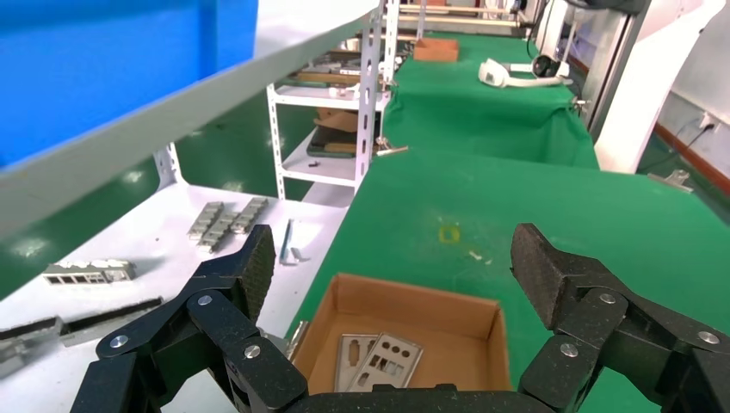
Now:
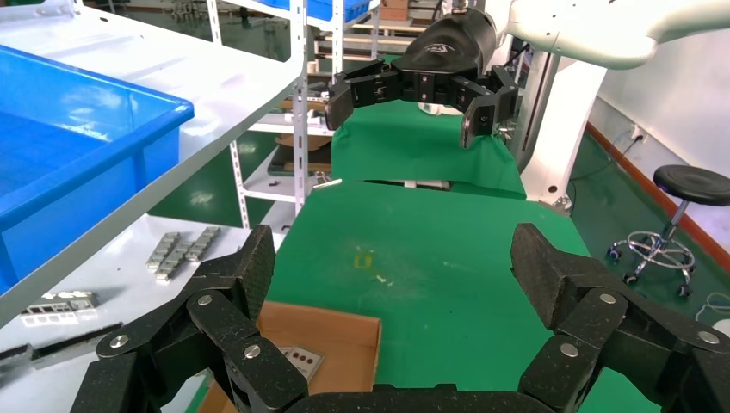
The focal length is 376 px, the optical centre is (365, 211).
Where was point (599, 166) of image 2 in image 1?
[659, 158]
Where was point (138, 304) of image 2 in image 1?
[178, 277]
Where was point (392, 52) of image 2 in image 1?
[438, 31]
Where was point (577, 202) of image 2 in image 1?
hidden
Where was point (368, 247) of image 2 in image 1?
[453, 218]
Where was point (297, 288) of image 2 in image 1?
[374, 263]
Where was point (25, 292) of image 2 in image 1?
[17, 195]
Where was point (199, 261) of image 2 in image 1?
[246, 234]
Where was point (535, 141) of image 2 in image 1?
[601, 123]
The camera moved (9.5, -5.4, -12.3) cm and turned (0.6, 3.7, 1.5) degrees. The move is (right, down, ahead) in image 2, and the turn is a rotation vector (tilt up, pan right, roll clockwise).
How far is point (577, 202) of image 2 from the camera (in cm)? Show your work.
Same point in image 1: hidden, so can't triangulate
Depth by eye ≈ 262.4 cm
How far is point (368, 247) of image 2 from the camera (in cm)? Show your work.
Same point in image 1: (453, 218)
Lens distortion: small
Corrected for the turn = (453, 218) rotated by (-0.6, -3.7, -1.5) degrees = (428, 220)
Parallax in x = 428 - 368 = 60 px
Pixels from centre = 428 - 365 = 63 px
Depth = (focal length * move right - pixels from centre * move ahead) / parallax = (376 * 9.5 - 63 * (-12.3)) / 60 = (3572 - (-774.9)) / 60 = 4346.9 / 60 = 72.4 cm
